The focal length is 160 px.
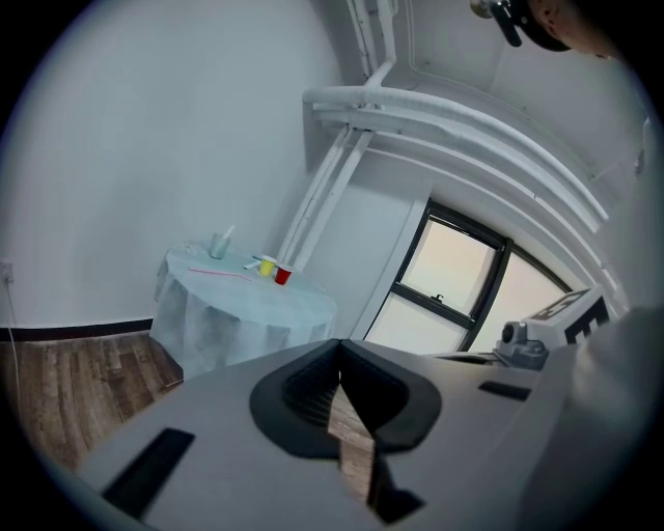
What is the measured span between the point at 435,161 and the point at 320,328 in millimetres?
1531

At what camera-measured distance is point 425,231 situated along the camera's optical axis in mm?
1368

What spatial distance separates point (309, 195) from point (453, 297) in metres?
1.56

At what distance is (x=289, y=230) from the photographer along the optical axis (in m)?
1.16

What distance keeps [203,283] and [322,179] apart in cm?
106.3

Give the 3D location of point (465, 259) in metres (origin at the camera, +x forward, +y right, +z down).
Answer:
(1.240, 1.241, -0.053)

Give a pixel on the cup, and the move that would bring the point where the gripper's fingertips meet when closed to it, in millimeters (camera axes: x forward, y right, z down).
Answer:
(218, 245), offset (447, -487, -136)

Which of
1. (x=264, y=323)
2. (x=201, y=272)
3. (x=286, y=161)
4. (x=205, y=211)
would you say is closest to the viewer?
(x=264, y=323)

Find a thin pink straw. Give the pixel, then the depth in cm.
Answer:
(214, 272), 46.6 cm

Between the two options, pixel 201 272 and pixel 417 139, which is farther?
pixel 417 139

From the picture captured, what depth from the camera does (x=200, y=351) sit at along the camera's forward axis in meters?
0.32

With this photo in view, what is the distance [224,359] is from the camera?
0.35 m

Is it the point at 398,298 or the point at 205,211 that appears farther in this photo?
the point at 398,298

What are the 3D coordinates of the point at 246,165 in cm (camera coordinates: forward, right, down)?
(86.7, -59.3, -67.3)

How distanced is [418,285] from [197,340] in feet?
5.12

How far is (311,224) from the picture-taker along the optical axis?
1.16 meters

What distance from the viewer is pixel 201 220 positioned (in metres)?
0.78

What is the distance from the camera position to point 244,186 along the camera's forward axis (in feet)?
3.07

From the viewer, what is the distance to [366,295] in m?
1.17
